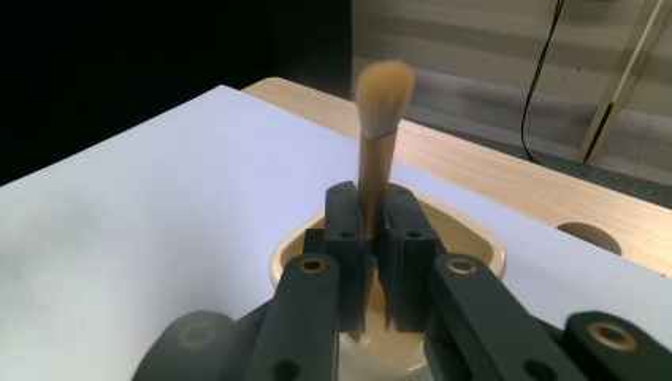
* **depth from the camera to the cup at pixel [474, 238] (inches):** 6.1
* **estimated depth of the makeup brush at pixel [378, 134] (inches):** 3.2
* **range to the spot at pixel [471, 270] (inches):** 2.7
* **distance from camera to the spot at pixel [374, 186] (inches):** 3.5
